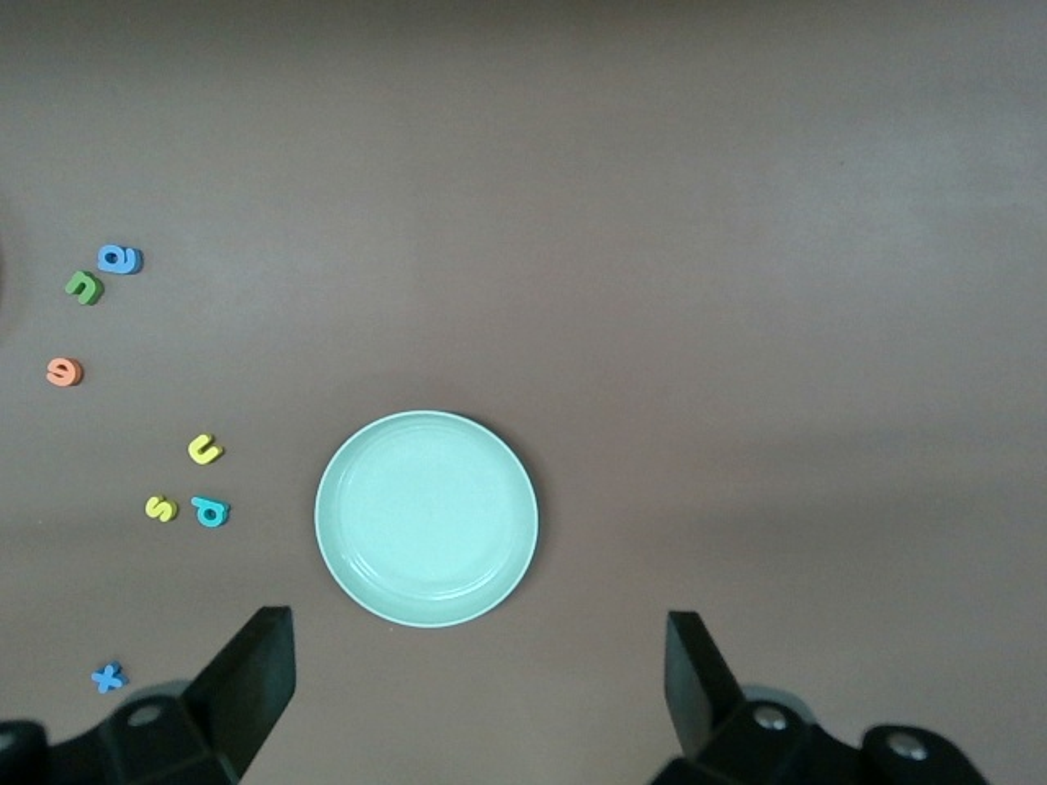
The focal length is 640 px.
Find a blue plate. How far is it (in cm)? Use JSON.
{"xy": [427, 506], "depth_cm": 57.8}
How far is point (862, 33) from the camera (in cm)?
53.0
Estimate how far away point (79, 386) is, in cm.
57.9
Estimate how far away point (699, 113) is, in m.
0.539
